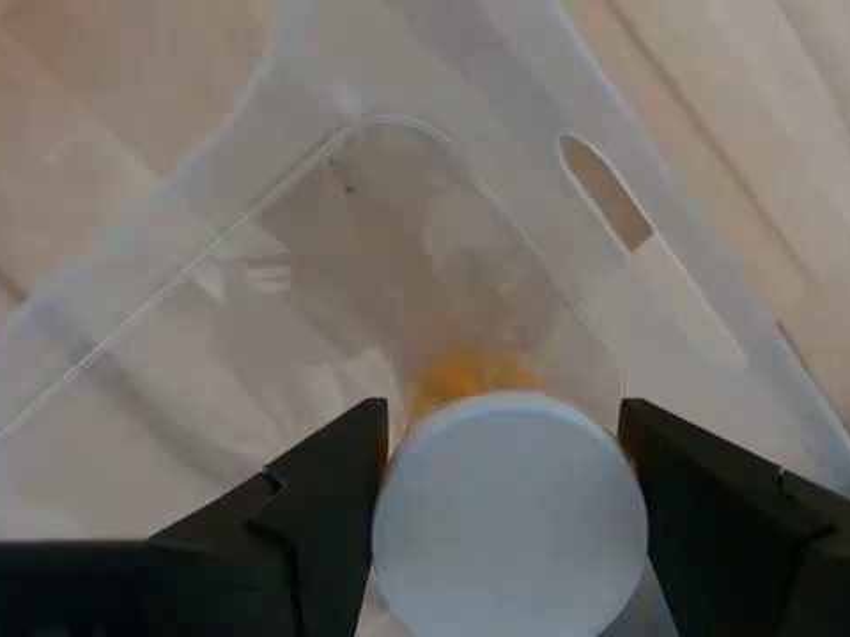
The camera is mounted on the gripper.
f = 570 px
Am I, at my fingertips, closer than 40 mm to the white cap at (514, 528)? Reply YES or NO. YES
